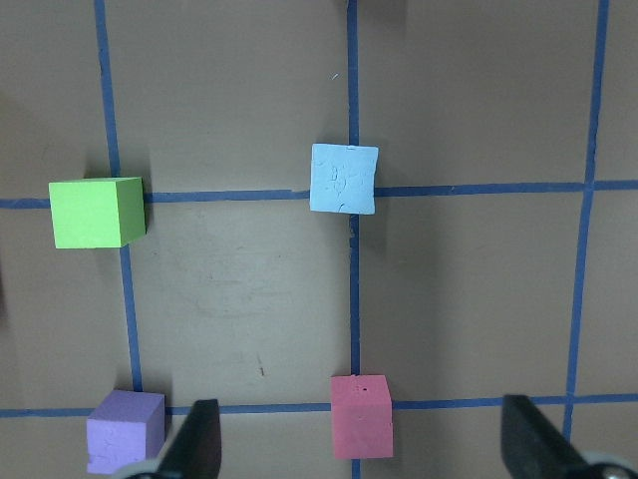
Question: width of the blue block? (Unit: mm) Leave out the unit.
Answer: 55

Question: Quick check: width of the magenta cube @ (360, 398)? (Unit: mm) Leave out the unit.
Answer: 58

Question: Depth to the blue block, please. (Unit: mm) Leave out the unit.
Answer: 411

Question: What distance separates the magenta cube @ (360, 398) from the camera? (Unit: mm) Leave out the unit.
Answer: 468

